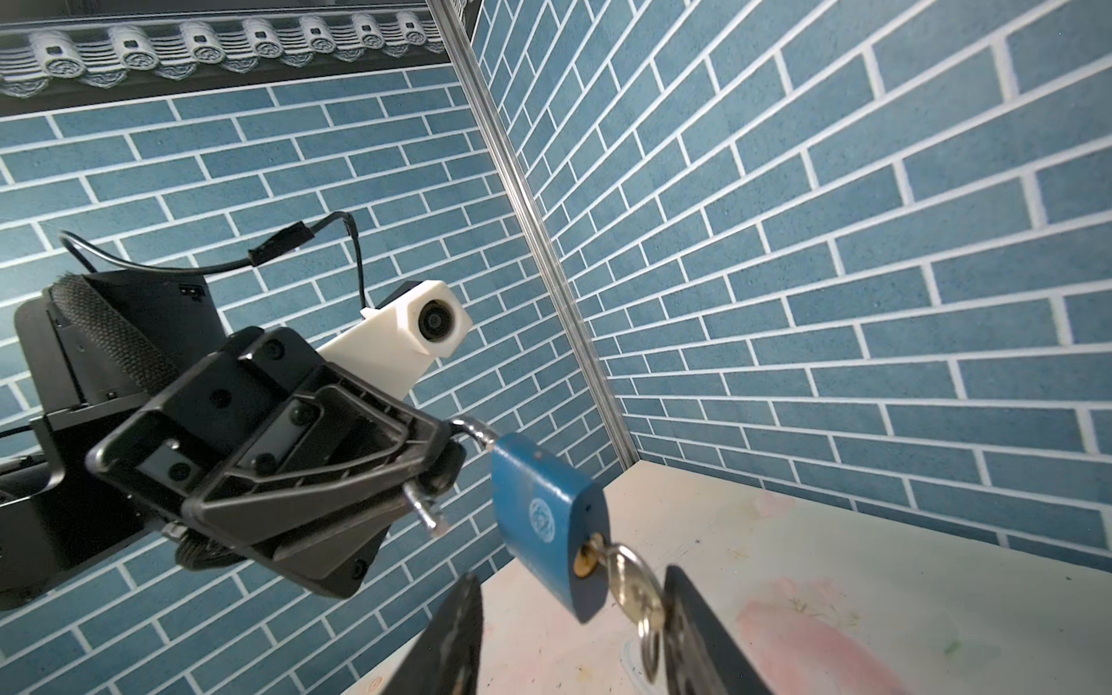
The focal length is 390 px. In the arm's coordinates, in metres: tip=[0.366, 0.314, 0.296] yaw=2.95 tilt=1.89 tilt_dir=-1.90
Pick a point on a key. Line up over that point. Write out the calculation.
Key: pixel (623, 572)
Spot straight below the gripper: (561, 588)
Gap right in the picture ≈ 0.015 m
Gap up in the picture ≈ -0.005 m (measured parallel to the ground, though from here the point appears above the landing spot)
Picture right, in the arm's axes = (cos(yaw), sin(yaw)) = (cos(2.95), sin(2.95)) = (-0.982, 0.190)
Picture up, in the arm's axes = (-sin(yaw), cos(yaw)) = (-0.190, -0.982)
Move = gap right × picture right + gap up × picture up = 0.015 × (-0.982, 0.190) + (-0.005) × (-0.190, -0.982) = (-0.014, 0.008) m
Target = tip + move = (0.366, 0.314) + (-0.014, 0.008) = (0.352, 0.322) m
Distance to move = √((-0.014)² + 0.008²) = 0.016 m
Lined up before moving (within 0.02 m)? 0.016 < 0.02, so yes
